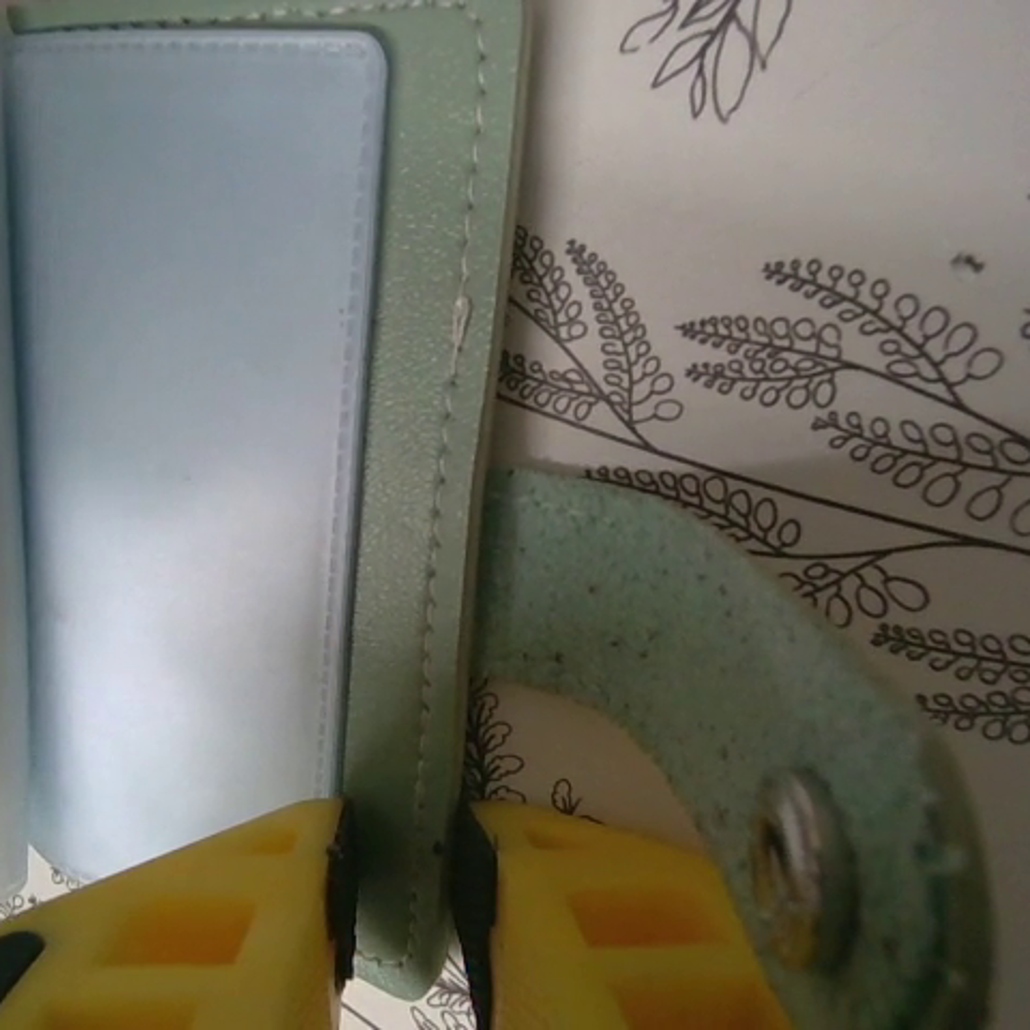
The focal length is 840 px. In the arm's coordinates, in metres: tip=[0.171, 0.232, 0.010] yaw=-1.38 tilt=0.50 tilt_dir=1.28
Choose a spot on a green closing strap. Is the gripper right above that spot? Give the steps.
Green closing strap: pixel (619, 606)
Spot straight below the gripper: (413, 833)
Offset right in the picture ≈ 0.022 m
Offset up in the picture ≈ 0.030 m
Picture right, in the arm's axes = (cos(yaw), sin(yaw)) = (cos(-1.38), sin(-1.38)) = (0.190, -0.982)
Picture up, in the arm's axes = (-sin(yaw), cos(yaw)) = (0.982, 0.190)
Move = offset right × picture right + offset up × picture up = 0.022 × (0.190, -0.982) + 0.030 × (0.982, 0.190) = (0.034, -0.016) m
New position = tip + move = (0.171, 0.232) + (0.034, -0.016) = (0.205, 0.216) m
Distance to move = √(0.034² + (-0.016)²) = 0.038 m
Lined up (within 0.02 m)? 0.038 ≥ 0.02, so no
